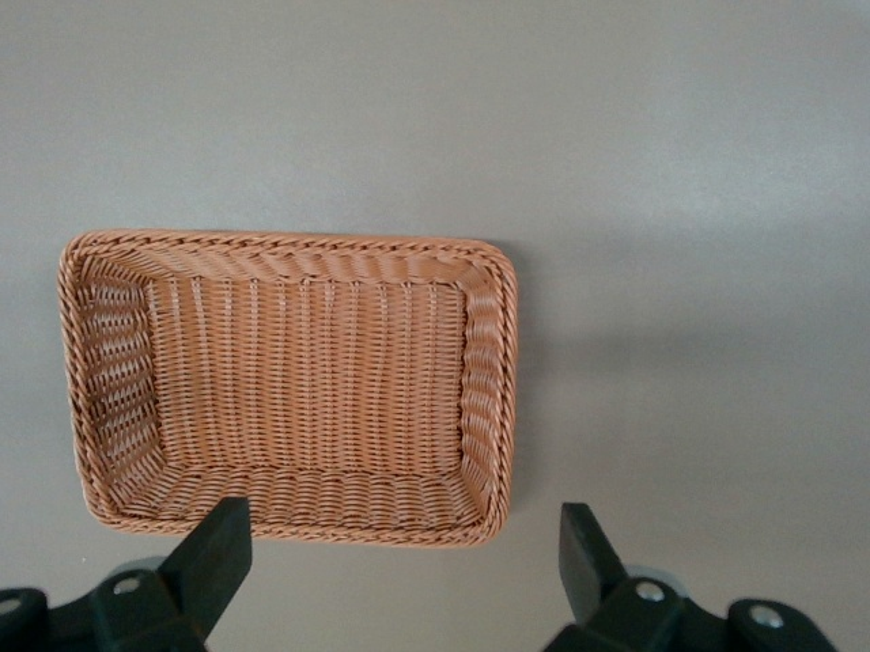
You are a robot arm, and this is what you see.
For the fingers to line up with the brown wicker basket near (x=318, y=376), the hand should shift 0.096 metres left.
The brown wicker basket lies ahead of the gripper tips, along the gripper axis, by 0.297 metres.
